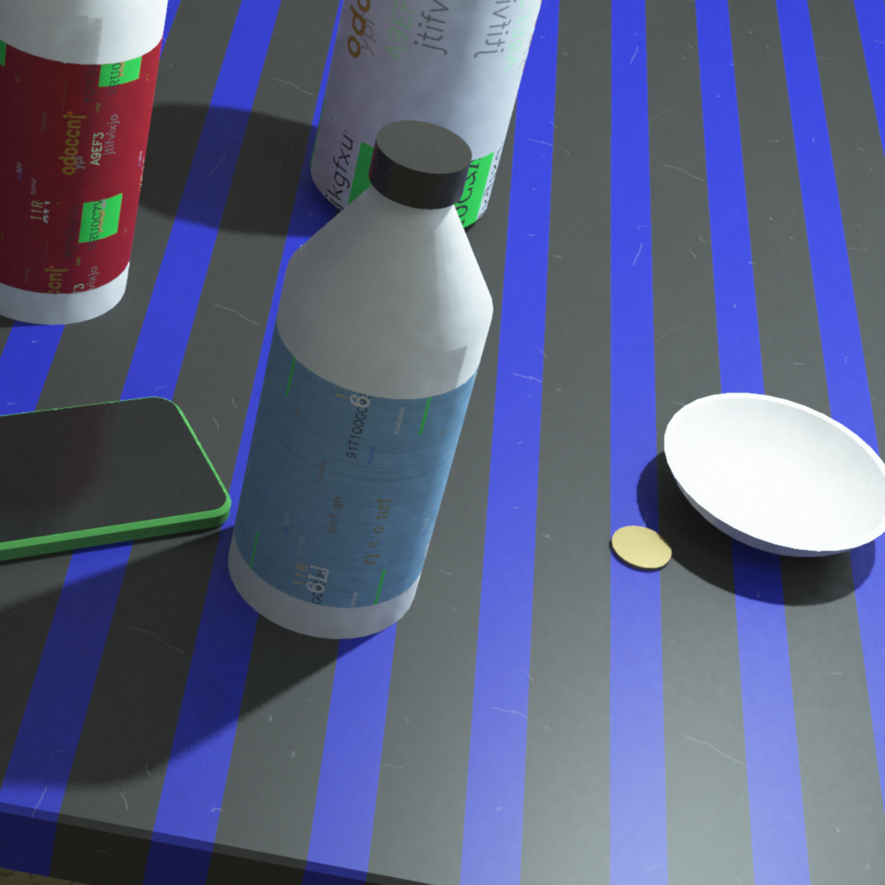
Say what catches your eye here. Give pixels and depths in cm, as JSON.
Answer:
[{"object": "bowl", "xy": [777, 474], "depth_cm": 86.0}, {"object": "coin", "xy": [641, 548], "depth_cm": 80.9}]

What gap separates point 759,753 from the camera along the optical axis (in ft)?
2.425

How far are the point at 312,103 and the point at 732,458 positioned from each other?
291 mm

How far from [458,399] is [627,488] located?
165 mm

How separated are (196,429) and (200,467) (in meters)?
0.033

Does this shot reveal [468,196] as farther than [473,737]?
Yes

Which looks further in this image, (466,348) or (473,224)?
(473,224)

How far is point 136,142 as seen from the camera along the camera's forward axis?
0.812 meters

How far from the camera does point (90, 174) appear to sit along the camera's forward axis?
803 mm

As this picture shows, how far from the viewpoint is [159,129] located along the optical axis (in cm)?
97.1

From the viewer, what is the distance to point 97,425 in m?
0.788

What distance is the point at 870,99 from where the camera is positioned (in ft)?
3.756

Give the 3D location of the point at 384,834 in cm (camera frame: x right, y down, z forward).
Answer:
(-1.8, 12.4, 67.5)

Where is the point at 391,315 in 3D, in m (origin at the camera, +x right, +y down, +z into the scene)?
(-0.016, -0.039, 0.660)

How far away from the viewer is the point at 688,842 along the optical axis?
0.700 m

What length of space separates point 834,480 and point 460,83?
0.225 meters

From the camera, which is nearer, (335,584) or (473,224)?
(335,584)

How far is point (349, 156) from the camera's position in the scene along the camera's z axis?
924 millimetres
